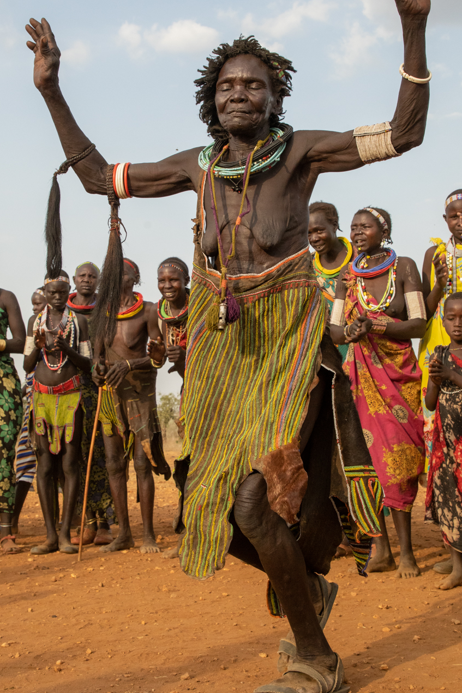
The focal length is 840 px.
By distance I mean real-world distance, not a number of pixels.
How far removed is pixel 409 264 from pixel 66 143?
349 centimetres

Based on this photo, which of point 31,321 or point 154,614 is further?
point 31,321

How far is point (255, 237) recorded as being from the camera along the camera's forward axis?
3.68 metres

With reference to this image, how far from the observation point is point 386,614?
16.9 feet

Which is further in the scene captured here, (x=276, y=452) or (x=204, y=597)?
(x=204, y=597)

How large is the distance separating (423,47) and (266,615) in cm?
349

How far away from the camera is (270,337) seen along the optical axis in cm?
370

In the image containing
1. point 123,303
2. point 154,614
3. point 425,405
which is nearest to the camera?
point 154,614

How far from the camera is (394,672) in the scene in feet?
13.1

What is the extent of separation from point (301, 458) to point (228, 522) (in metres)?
0.41

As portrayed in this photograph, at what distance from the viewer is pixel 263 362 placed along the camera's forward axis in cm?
374

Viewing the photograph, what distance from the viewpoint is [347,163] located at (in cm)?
365

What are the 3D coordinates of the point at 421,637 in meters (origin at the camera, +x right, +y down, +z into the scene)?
(1.02, 1.56, 4.61)

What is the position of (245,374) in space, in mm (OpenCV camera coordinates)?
(63, 125, 3759)

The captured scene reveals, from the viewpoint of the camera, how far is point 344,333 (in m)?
6.30

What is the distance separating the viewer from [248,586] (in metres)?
6.18

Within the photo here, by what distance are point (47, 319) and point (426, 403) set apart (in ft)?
12.1

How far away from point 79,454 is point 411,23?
5.71 metres

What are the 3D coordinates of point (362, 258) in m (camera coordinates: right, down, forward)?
(1.06, -0.71, 6.78)

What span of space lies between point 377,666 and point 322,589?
48 centimetres

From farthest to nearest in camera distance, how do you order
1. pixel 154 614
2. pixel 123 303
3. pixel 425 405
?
pixel 123 303
pixel 425 405
pixel 154 614

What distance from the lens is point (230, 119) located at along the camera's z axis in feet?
12.3

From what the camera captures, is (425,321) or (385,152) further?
(425,321)
